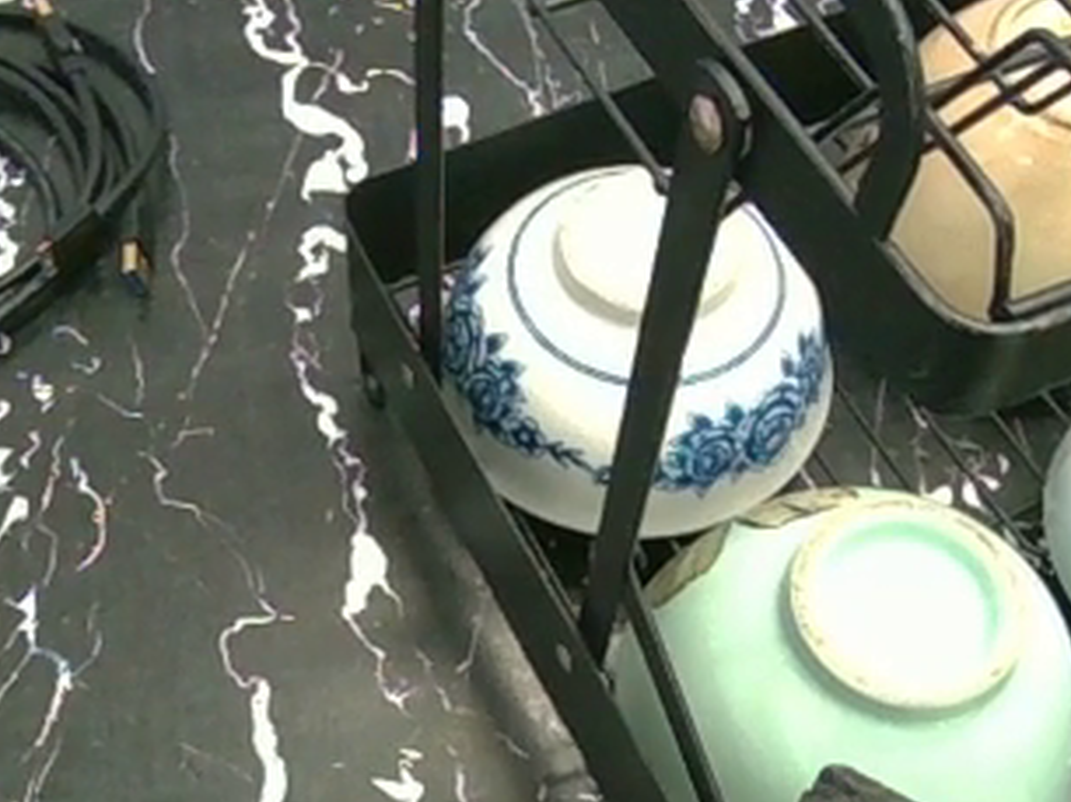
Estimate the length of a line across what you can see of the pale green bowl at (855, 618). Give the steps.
Actual span ≈ 9.1 cm
Opposite edges: (704, 752), (1061, 620)
Apparent span = √((1061 - 704)² + (752 - 620)²) = 381 px
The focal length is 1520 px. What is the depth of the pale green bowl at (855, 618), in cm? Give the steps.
Distance from the camera = focal length × actual span / apparent span = 1520 × 9.1 / 381 = 36.3 cm
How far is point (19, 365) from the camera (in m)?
0.496
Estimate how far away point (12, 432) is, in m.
0.485
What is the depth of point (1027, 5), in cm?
43.0
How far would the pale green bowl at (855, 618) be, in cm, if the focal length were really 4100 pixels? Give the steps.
Distance from the camera = focal length × actual span / apparent span = 4100 × 9.1 / 381 = 97.9 cm
